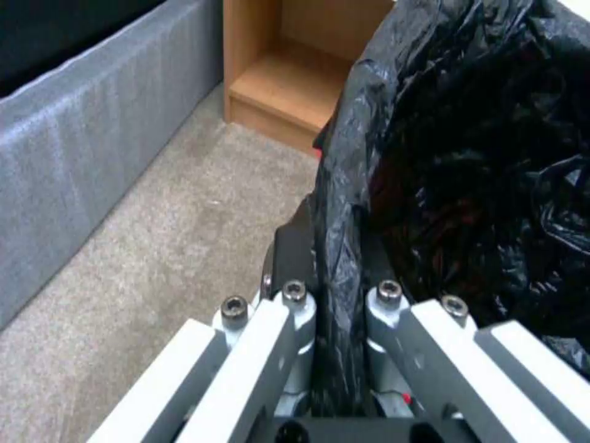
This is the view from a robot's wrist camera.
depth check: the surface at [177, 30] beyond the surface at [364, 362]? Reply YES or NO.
YES
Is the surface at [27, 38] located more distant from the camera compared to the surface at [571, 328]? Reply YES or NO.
YES
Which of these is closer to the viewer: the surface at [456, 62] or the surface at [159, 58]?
surface at [456, 62]
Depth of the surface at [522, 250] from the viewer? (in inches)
7.9
